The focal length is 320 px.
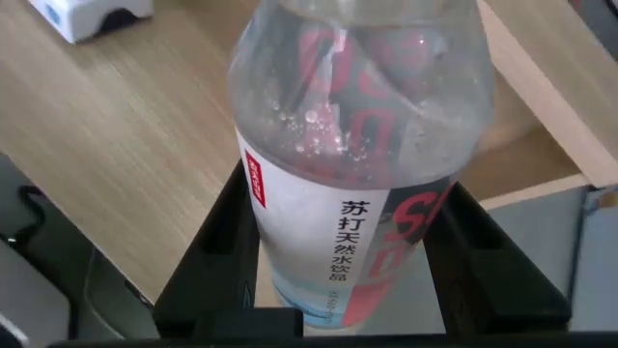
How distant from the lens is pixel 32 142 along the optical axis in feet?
1.054

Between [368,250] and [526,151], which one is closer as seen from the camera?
[368,250]

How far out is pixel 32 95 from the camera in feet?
1.101

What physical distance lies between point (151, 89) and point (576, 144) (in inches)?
18.51

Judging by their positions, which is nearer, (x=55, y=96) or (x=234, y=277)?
(x=234, y=277)

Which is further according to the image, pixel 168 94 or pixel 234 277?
pixel 168 94

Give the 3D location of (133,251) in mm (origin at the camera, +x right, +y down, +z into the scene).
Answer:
(-183, 83, 330)

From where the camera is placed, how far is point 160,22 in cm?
43.6

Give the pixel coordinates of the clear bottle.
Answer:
(358, 193)

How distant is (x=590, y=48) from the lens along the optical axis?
0.381 meters

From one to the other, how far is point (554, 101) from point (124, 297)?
3.539ft

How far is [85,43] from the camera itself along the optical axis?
0.379m

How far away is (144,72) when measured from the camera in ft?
1.313

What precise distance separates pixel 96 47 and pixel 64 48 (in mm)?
32

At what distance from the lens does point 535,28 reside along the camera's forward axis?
316 millimetres

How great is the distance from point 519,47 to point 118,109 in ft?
1.386

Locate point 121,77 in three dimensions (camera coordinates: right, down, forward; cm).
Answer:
(-22.9, -11.5, 38.5)

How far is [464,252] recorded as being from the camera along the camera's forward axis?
7.7 centimetres
